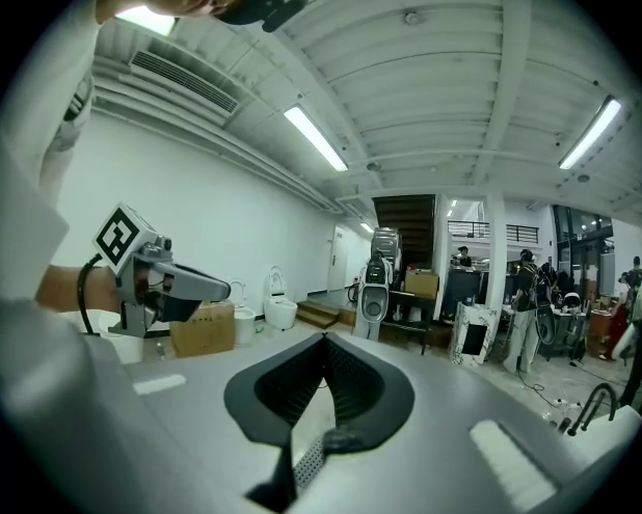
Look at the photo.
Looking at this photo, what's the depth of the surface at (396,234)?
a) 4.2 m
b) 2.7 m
b
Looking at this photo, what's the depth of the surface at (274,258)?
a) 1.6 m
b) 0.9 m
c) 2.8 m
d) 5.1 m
c
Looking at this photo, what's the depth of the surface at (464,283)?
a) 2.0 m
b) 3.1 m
a
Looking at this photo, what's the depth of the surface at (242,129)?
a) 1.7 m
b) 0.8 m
a
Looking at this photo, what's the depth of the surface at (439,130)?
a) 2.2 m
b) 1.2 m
b
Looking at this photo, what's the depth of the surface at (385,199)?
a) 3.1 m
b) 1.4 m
a
